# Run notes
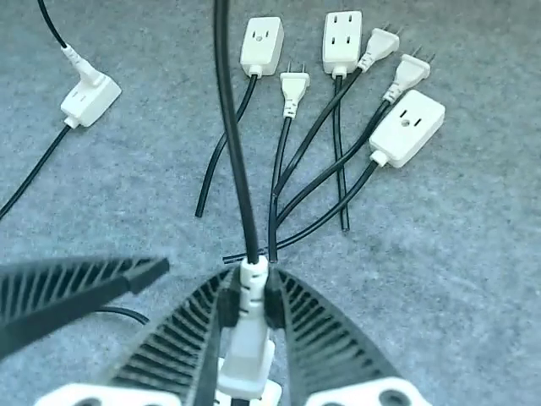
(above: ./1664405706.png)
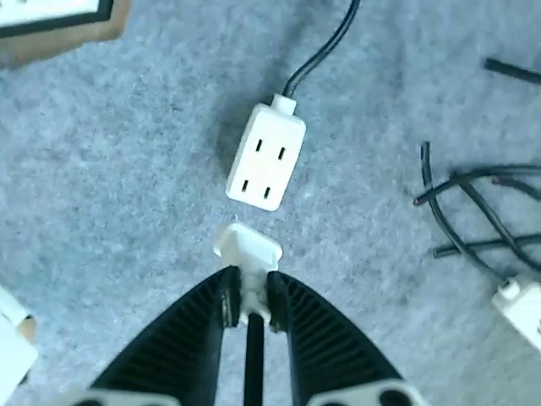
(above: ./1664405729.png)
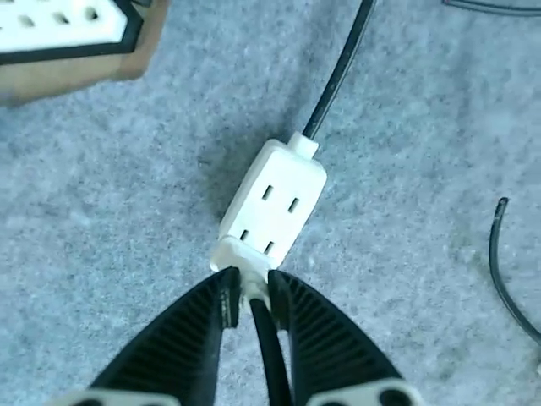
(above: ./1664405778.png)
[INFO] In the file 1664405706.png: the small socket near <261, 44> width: 3 centimetres.
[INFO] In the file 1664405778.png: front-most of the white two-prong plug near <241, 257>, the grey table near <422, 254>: The white two-prong plug.
